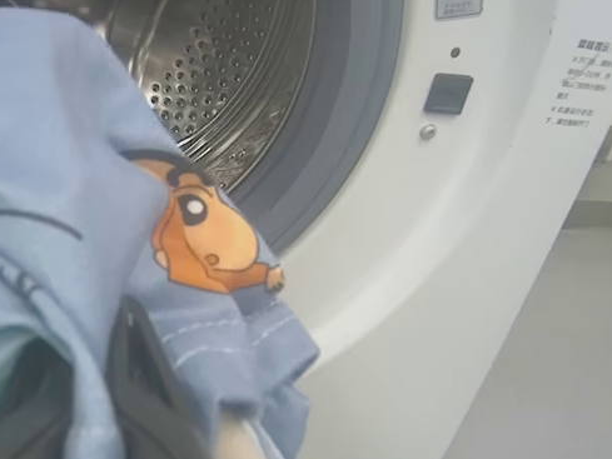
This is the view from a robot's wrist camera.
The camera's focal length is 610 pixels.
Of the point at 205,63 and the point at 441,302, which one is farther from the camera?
The point at 441,302.
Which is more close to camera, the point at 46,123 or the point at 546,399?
The point at 46,123.
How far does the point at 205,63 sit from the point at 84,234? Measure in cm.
31.2 cm.
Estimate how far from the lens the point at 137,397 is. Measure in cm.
7.5 cm.
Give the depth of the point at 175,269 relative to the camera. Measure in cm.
10.8 cm.
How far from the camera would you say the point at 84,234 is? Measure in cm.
7.9 cm.
